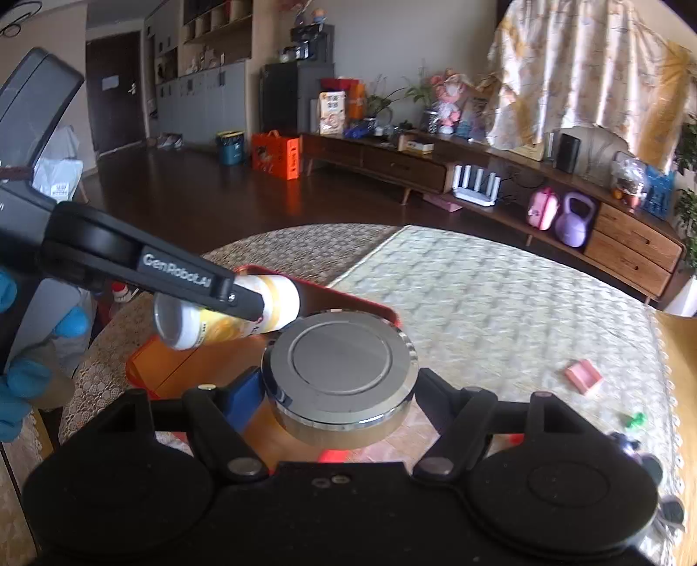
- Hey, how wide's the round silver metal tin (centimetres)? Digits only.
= 5.6
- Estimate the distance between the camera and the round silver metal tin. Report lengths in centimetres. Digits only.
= 11.6
